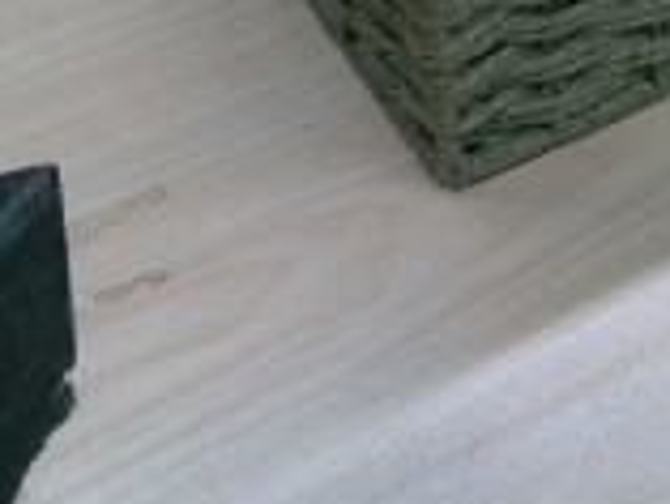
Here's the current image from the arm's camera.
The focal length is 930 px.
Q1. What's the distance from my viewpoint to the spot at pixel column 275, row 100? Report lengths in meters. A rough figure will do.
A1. That's 0.26 meters.

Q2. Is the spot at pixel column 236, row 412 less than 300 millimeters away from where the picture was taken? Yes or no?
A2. yes

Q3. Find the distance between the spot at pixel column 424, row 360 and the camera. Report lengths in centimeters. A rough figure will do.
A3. 20 centimeters.

